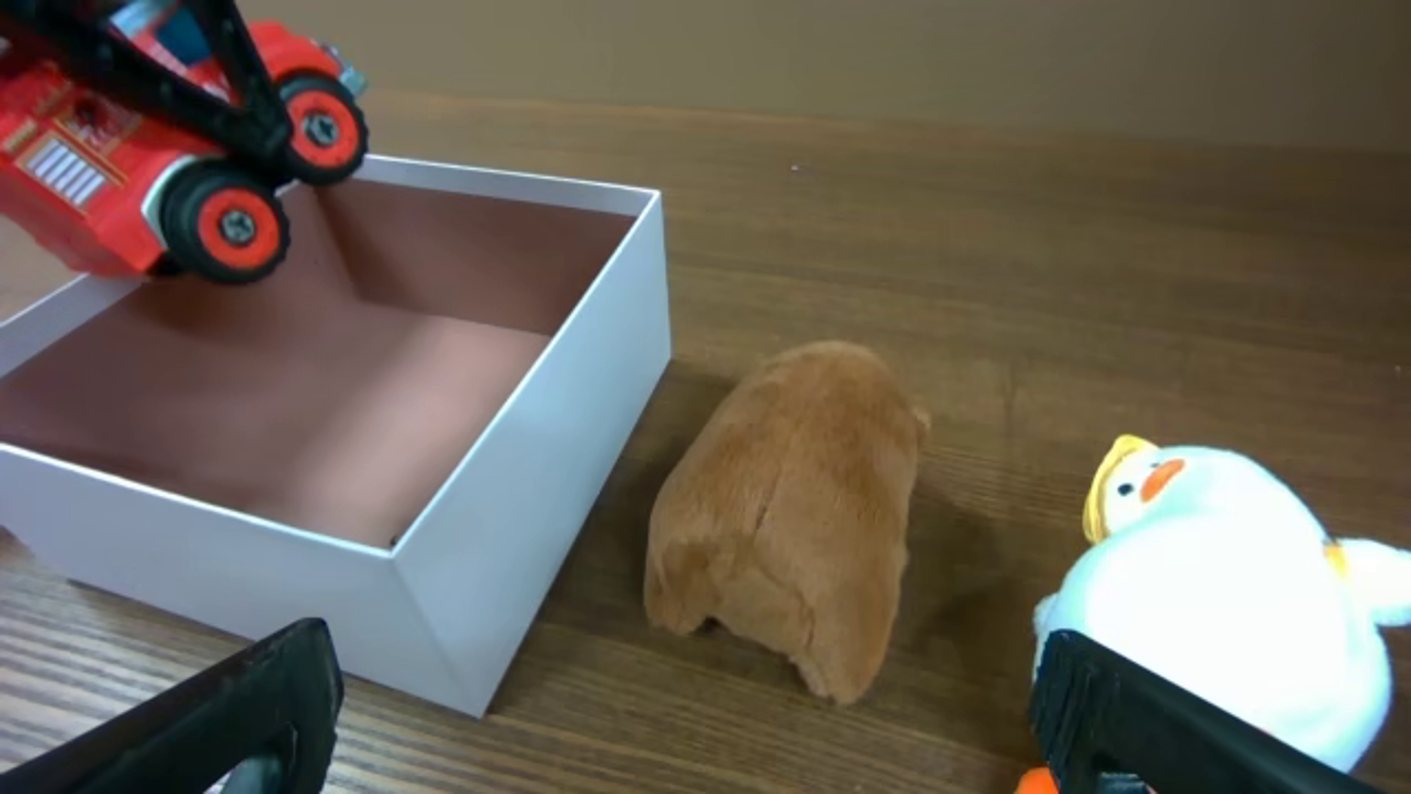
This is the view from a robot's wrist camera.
1. If I drew a straight line from the red toy fire truck at (179, 109) to the brown plush at (777, 548), how long would it be? I need it in millimeters.
I'd say 194 mm.
2. how wide the brown plush is? I need it in millimeters.
roughly 71 mm
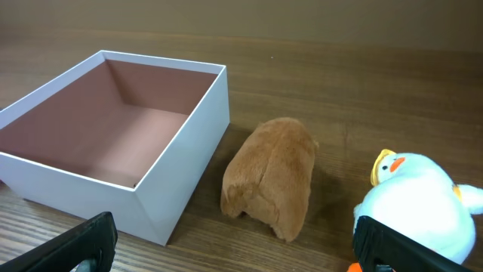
3. If I drew a straight line from the brown plush at (267, 177) to the white penguin-like toy at (425, 206), how long would it be? I need it in millimeters.
I'd say 112 mm.
